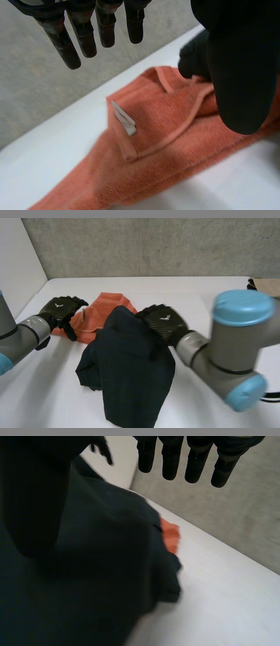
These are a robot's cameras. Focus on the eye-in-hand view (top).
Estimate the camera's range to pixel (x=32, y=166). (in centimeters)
About 36.4 cm from the camera.
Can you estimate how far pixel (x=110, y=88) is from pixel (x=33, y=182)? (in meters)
Best guess: 0.336 m.
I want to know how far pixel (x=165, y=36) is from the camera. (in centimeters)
71.4 cm.
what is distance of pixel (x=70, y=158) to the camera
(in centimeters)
Its depth is about 32.3 cm.
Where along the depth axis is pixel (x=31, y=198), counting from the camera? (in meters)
I'd say 0.279 m.
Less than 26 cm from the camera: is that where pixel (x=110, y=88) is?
No
